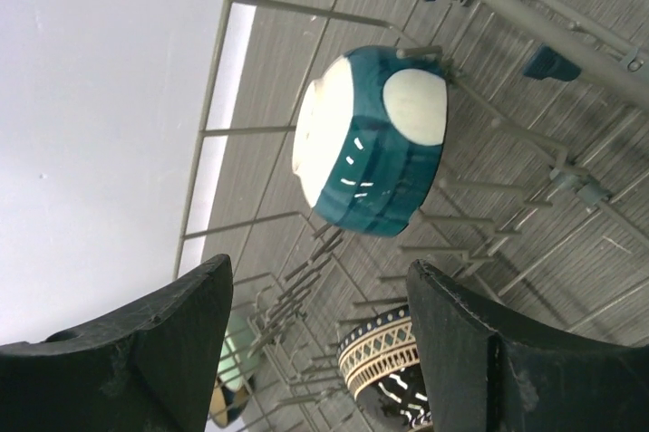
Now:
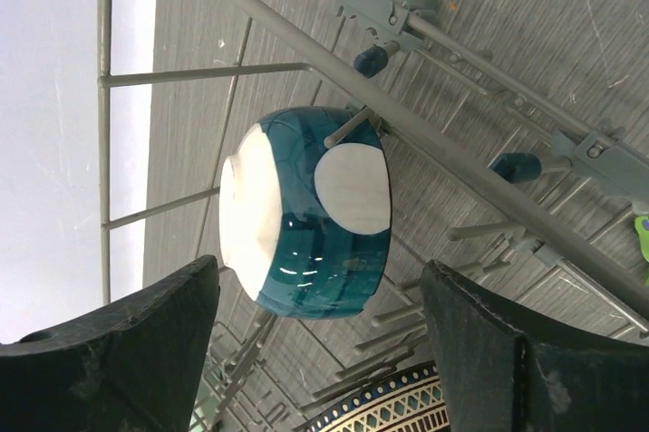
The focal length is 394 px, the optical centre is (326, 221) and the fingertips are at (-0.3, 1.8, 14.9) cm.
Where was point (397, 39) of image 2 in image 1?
out of view
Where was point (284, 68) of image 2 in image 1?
[370, 22]
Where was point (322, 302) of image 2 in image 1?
[370, 214]
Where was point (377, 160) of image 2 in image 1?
[440, 85]
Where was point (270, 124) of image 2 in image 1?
[353, 55]
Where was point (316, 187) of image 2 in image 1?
[384, 97]
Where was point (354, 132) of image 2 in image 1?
[423, 64]
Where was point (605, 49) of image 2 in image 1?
out of view
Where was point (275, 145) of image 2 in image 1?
[354, 70]
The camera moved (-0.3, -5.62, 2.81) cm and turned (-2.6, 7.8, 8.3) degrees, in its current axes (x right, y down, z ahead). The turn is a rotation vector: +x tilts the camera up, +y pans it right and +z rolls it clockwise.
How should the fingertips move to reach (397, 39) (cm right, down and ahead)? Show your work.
Match in image 1: out of view, so can't triangulate
Depth ≈ 15.7 cm
Right of the camera = (x − centre x) × depth / focal length = (397 − 326) × 15.7 / 394 = 2.8 cm
Down from the camera = (y − centre y) × depth / focal length = (39 − 221) × 15.7 / 394 = -7.3 cm
Offset = (right, down, depth) − fingertips = (2.8, -7.3, 15.7) − (-0.3, 1.8, 14.9) = (3.1, -9.1, 0.8) cm
Would the fingertips close on that exact spot? no
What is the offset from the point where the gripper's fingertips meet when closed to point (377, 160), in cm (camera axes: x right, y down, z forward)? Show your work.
Match in image 1: (440, 85)
Lens distortion: small
Without the rotation = (440, 85) rotated by (2.6, -7.8, -8.3) degrees = (364, 57)
Disparity in y = 57 − 160 = -103 px
Pixels from centre = 57 − 221 = -164 px
Depth = (focal length × move down − pixels from centre × move ahead) / disparity = (394 × (-5.62) − (-164) × 2.81) / (-103) = (-2214.28 − (-460.84)) / (-103) = -1753.44 / (-103) = 17.0 cm
Right of the camera = (x − centre x) × depth / focal length = (377 − 326) × 17.0 / 394 = 2.2 cm
Down from the camera = (y − centre y) × depth / focal length = (160 − 221) × 17.0 / 394 = -2.6 cm
Offset = (right, down, depth) − fingertips = (2.2, -2.6, 17.0) − (-0.3, 1.8, 14.9) = (2.5, -4.4, 2.1) cm
Would the fingertips close on that exact spot? no
